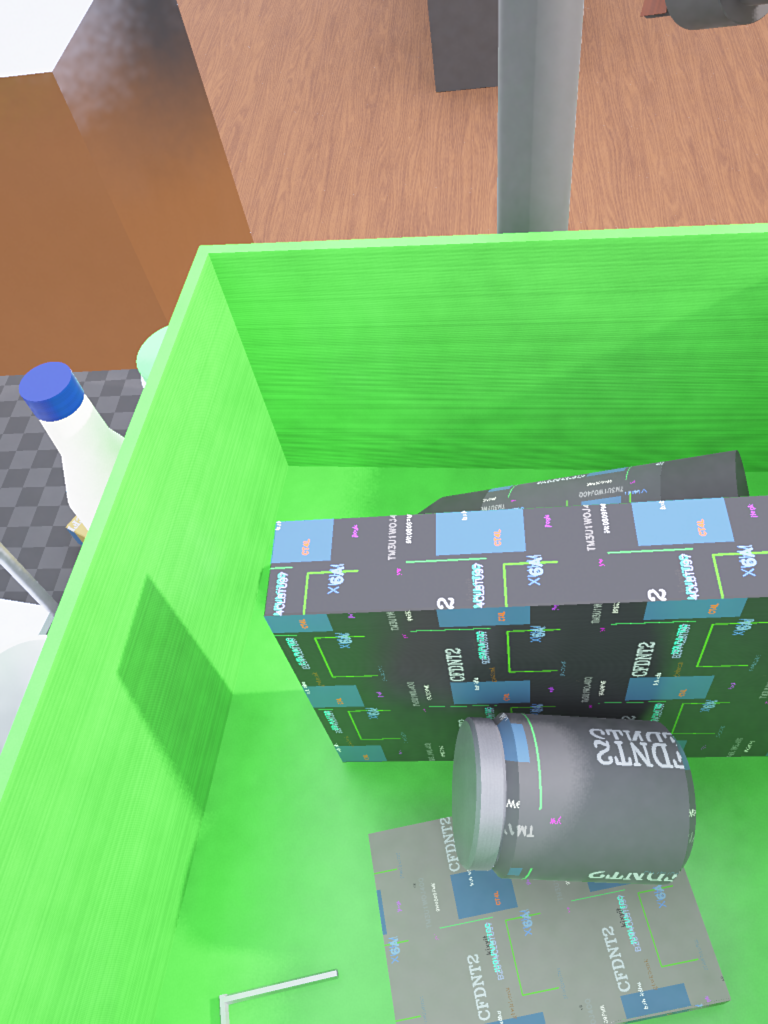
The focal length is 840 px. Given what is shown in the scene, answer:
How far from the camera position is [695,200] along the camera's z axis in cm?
220.1

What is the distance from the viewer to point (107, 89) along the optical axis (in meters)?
1.300

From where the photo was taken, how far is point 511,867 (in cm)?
41.1

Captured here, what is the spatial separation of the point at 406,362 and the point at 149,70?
1.171m

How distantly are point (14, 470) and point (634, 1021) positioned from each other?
0.635 m

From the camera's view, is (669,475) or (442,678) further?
(669,475)

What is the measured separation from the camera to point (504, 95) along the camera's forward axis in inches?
19.39

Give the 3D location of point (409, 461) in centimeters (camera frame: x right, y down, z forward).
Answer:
(2.1, -4.1, 67.7)

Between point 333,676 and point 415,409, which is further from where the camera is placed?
point 415,409

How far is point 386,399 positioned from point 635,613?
300 millimetres

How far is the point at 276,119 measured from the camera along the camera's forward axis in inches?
107.80

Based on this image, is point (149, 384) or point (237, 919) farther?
point (237, 919)

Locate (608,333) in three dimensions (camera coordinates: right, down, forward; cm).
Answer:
(14.5, -11.5, 54.1)

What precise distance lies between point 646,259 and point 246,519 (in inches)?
12.54

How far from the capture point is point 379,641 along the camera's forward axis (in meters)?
0.403

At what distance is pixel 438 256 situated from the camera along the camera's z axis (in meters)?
0.508

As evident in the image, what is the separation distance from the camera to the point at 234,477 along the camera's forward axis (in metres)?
0.582
